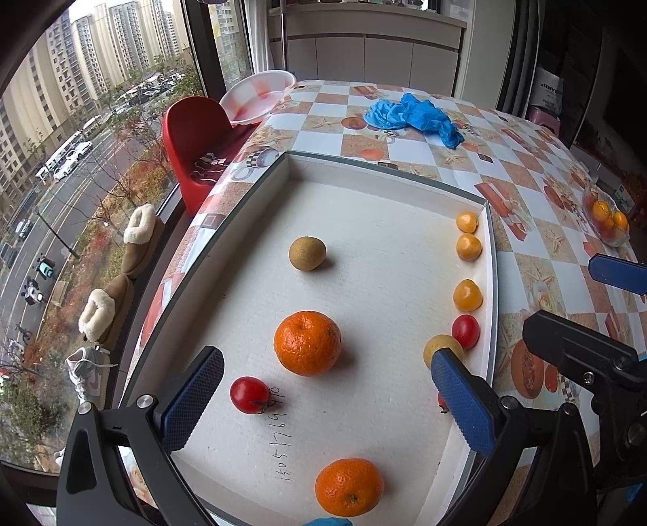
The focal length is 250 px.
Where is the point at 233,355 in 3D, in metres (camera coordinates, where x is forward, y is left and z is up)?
(0.158, 0.064, -0.054)

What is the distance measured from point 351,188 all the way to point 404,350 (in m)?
0.17

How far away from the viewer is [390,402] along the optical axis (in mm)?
140

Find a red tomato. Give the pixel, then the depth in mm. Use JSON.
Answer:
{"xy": [466, 332], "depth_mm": 147}

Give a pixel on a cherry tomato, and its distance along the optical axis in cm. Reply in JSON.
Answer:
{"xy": [250, 395], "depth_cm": 12.5}

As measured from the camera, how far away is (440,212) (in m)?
0.22

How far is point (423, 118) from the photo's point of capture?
1.008ft

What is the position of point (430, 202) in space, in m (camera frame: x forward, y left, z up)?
(0.221, -0.102, 0.073)

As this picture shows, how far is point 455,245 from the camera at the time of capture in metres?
0.20

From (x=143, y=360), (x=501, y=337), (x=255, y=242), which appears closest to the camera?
(x=143, y=360)

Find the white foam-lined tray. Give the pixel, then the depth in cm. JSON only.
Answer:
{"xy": [388, 174], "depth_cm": 21.7}

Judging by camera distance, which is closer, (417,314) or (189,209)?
(417,314)

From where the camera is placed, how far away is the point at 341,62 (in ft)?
3.56

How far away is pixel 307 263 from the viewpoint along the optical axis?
18.1cm

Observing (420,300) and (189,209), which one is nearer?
(420,300)

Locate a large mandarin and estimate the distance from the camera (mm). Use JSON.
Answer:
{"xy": [307, 343], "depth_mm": 128}

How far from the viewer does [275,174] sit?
23.0 centimetres

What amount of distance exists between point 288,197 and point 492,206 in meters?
0.23

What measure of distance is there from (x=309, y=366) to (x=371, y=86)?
0.60 m

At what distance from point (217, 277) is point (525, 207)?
1.186 feet

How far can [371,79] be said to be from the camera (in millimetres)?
1171

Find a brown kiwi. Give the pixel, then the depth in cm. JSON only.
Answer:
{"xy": [307, 253], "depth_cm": 17.8}
